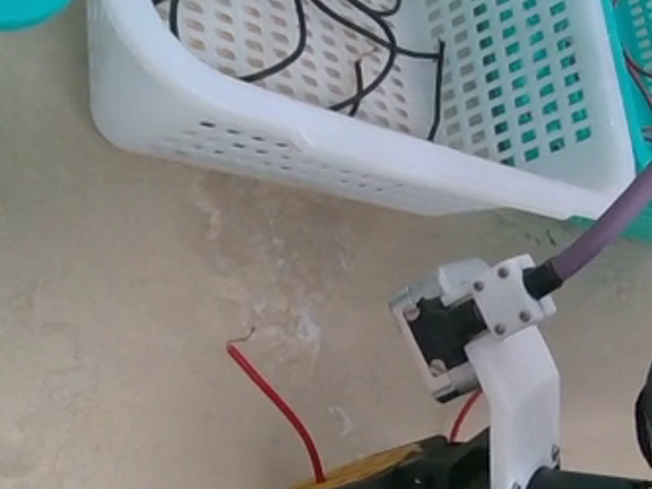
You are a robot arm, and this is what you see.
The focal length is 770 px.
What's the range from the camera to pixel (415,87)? About 44.5 cm
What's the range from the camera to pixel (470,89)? About 43.4 cm
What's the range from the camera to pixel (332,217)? About 38.2 cm
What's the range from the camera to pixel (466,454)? About 24.4 cm
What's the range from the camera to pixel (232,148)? About 29.4 cm
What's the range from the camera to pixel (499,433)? About 22.0 cm
